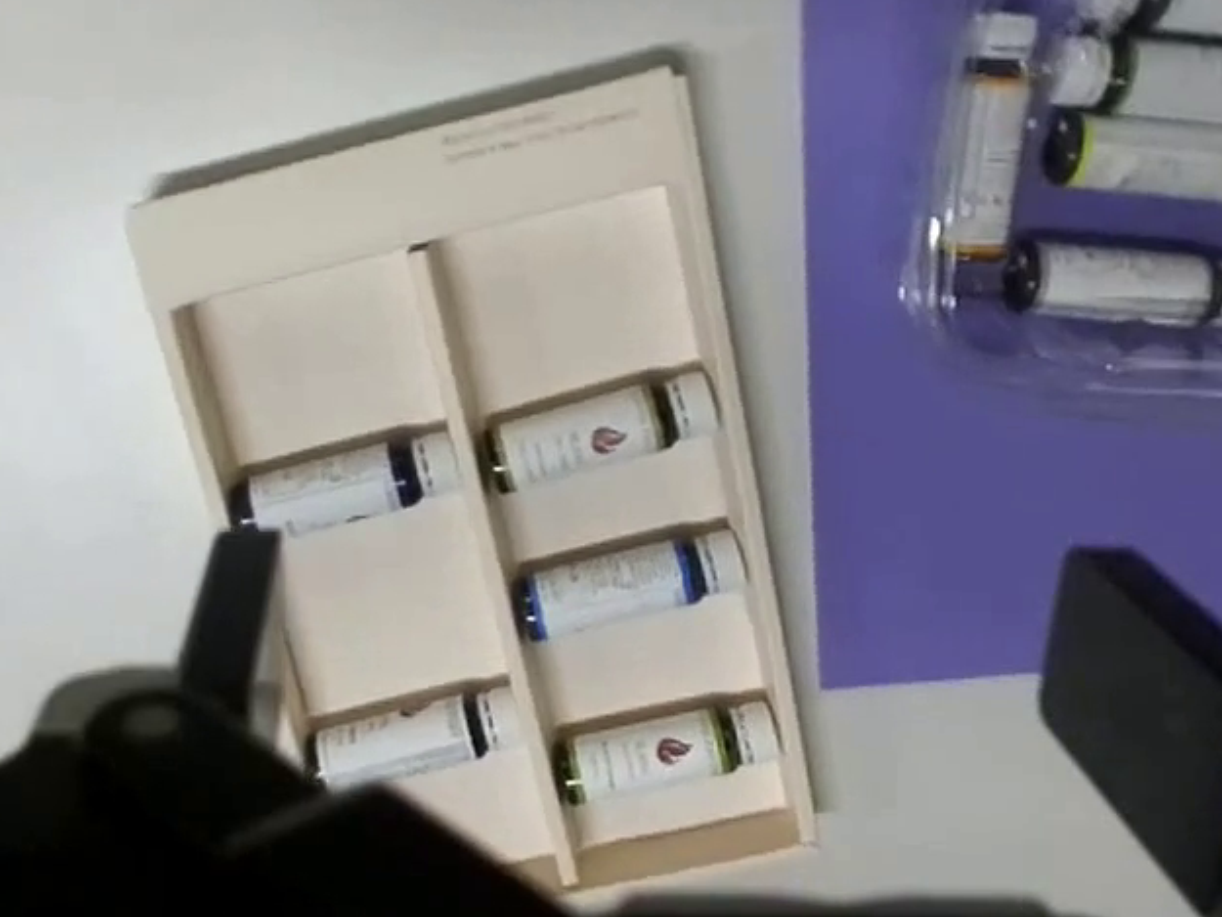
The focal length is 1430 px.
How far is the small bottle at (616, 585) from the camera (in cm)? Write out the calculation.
True size ~ 8.0 cm
Opposite edges: (518, 610), (740, 556)
Apparent size = sqrt((740 - 518)**2 + (610 - 556)**2) = 228 px
Distance = focal length * true size / apparent size = 1430 * 8.0 / 228 = 50.2 cm
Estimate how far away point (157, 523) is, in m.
0.525
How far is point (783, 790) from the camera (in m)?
0.534
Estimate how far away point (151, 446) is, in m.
0.517
